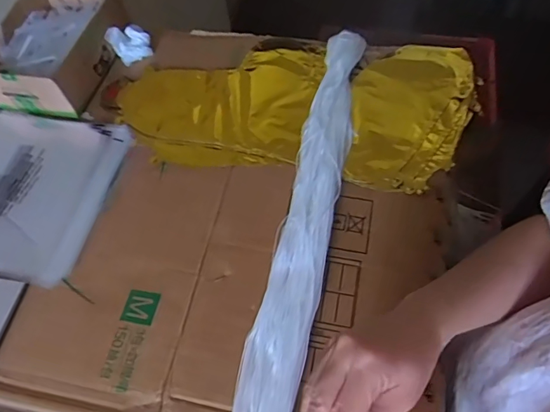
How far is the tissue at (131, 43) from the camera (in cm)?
64.8
